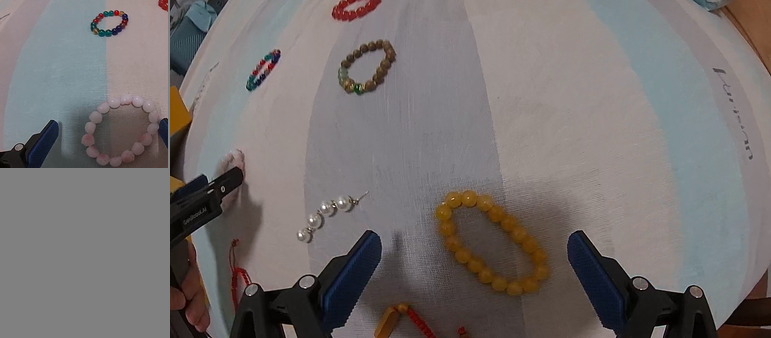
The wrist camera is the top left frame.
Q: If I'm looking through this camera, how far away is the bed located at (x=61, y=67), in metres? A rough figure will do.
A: 0.16 m
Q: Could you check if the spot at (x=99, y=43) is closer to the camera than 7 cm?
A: No
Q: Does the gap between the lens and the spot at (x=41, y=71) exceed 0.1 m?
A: Yes
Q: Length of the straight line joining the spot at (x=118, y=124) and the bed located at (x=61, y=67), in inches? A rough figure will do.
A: 4 in
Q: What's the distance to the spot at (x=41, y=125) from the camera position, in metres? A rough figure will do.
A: 0.14 m
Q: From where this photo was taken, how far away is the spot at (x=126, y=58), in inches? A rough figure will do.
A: 6 in
